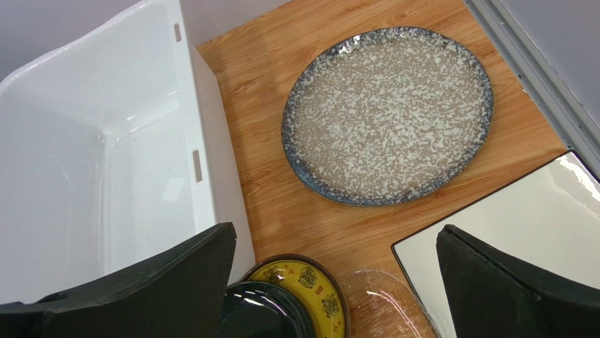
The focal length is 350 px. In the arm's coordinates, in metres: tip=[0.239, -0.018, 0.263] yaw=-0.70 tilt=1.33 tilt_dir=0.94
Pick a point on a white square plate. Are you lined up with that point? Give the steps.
White square plate: pixel (562, 222)
Going straight down, the gripper lands at: (403, 306)
Gap right in the picture ≈ 0.170 m
Gap up in the picture ≈ 0.075 m
Picture right, in the arm's axes = (cos(yaw), sin(yaw)) = (cos(-0.70), sin(-0.70)) = (0.765, -0.644)
Picture up, in the arm's axes = (-sin(yaw), cos(yaw)) = (0.644, 0.765)
Move = gap right · picture right + gap up · picture up = 0.170 · (0.765, -0.644) + 0.075 · (0.644, 0.765) = (0.178, -0.052) m
New position = tip + move = (0.239, -0.018) + (0.178, -0.052) = (0.417, -0.070) m
Length of the move = √(0.178² + (-0.052)²) = 0.185 m
Lined up (within 0.02 m)? 0.185 ≥ 0.02, so no
